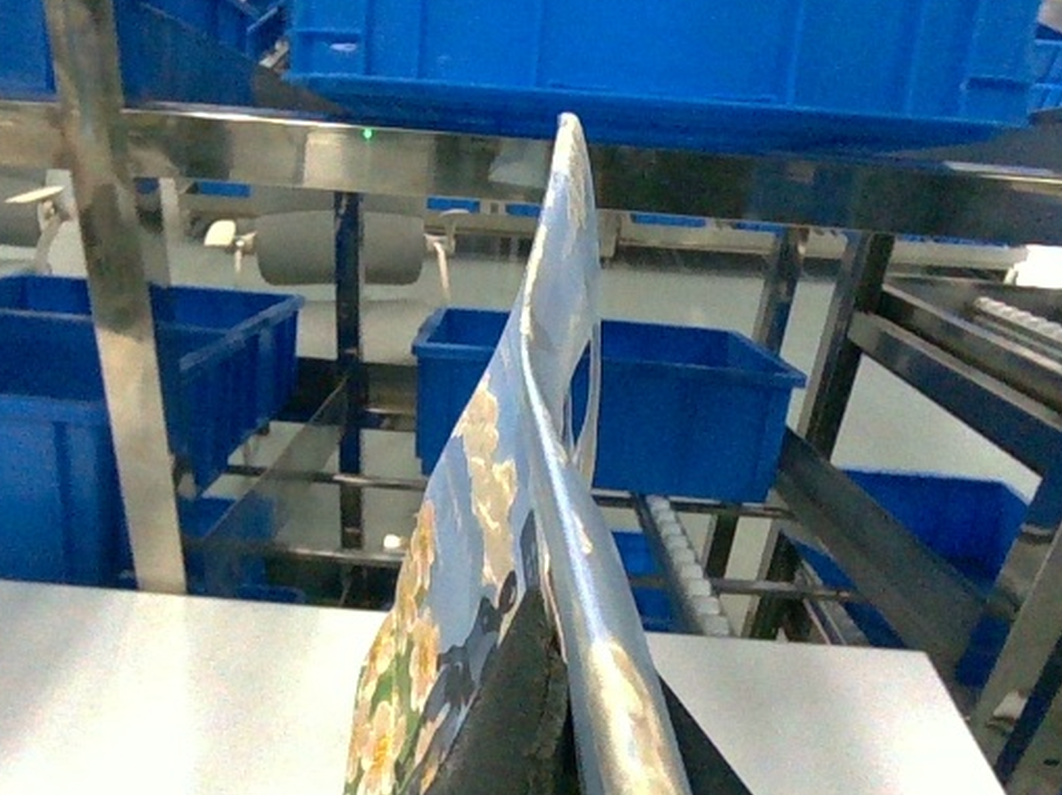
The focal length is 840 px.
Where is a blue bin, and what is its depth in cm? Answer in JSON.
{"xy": [768, 26], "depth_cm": 45.1}
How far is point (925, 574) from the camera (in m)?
0.820
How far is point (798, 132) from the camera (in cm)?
48.8
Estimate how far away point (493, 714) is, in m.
0.073
